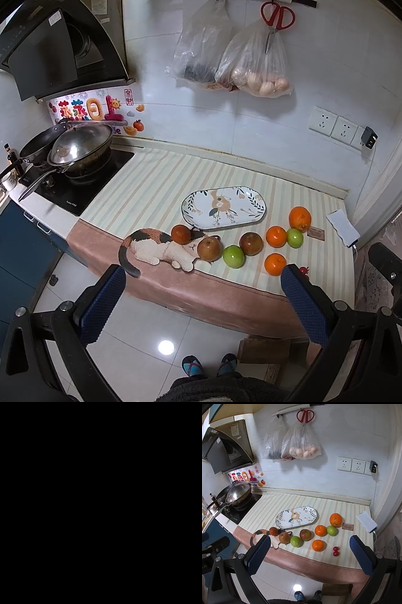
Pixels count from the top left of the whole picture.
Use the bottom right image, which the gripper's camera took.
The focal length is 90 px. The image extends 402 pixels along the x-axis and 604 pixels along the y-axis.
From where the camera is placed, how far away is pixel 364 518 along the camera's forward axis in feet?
1.721

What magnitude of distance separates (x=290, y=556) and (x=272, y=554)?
0.102 meters

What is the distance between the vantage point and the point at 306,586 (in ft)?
2.700

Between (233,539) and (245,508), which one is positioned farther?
(233,539)

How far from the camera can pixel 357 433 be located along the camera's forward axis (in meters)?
0.351

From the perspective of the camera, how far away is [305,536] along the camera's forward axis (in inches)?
18.89

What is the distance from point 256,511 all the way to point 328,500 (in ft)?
1.996

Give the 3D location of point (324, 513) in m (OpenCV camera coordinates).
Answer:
(0.149, 0.064, 0.637)

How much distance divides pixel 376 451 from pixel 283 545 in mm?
774

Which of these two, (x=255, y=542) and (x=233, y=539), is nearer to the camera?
(x=255, y=542)

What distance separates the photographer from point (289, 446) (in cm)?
48.0

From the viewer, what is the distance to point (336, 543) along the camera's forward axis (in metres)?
0.461

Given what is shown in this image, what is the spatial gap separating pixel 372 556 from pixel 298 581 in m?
1.230

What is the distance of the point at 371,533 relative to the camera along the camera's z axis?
0.450 meters

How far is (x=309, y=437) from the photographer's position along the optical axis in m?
0.431

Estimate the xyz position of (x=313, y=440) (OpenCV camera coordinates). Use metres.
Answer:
(0.057, -0.350, 0.441)

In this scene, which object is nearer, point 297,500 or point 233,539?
point 297,500
